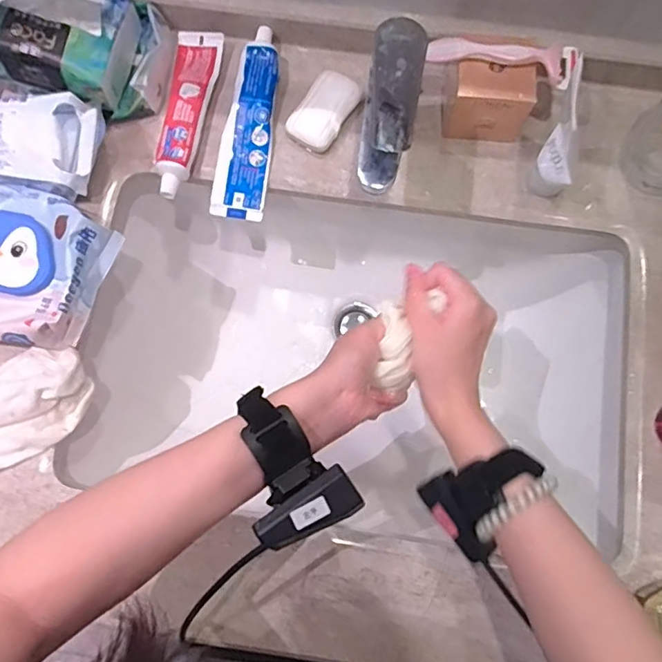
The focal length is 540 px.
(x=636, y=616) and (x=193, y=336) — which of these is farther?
(x=193, y=336)

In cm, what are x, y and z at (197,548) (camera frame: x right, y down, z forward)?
(-11.3, 18.4, 45.8)

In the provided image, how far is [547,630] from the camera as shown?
0.31 meters

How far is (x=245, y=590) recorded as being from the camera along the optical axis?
45.7cm

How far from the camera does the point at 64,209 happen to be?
48.0cm

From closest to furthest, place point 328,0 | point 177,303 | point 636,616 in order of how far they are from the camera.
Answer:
1. point 636,616
2. point 328,0
3. point 177,303

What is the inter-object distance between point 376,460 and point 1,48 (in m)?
0.56

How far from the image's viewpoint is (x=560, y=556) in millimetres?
327

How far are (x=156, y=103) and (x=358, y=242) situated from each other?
28.2 cm

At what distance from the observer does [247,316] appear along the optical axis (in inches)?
26.96

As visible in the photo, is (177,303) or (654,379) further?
(177,303)

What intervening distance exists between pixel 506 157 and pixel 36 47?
45.6 centimetres

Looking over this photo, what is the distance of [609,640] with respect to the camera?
0.931 ft

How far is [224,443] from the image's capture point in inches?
13.39

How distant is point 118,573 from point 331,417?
15.6 cm

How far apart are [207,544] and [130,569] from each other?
0.517ft

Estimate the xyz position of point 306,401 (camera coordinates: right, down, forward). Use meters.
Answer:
(-0.016, 0.047, 0.361)

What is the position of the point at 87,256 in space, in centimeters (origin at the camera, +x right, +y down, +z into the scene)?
(-21.4, -6.6, 47.6)

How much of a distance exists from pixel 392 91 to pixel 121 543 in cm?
35.6

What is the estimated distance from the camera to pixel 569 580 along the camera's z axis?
31.3 centimetres

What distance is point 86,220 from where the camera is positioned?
473 millimetres

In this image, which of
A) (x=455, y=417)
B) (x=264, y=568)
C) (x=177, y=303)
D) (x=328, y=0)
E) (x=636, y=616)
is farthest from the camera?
(x=177, y=303)

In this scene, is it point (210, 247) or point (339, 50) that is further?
point (210, 247)
